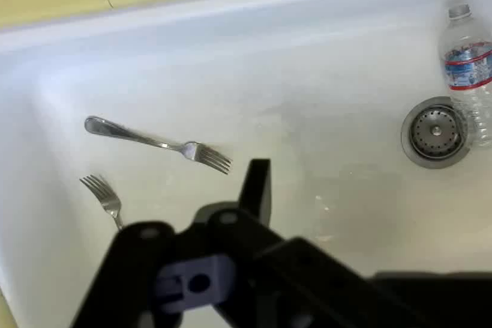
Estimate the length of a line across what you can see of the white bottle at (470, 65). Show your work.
Physical size ≈ 20.5 cm
Edge pixels: (457, 5), (488, 146)
Apparent size = √((488 - 457)² + (146 - 5)²) = 144 px
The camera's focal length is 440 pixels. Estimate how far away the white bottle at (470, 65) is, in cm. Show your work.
Distance = focal length · physical size / apparent size = 440 · 20.5 / 144 = 62.6 cm
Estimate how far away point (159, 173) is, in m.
0.648
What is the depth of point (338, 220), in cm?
68.6
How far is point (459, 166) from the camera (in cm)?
66.4
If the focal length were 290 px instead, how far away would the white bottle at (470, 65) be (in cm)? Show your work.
Distance = focal length · physical size / apparent size = 290 · 20.5 / 144 = 41.3 cm
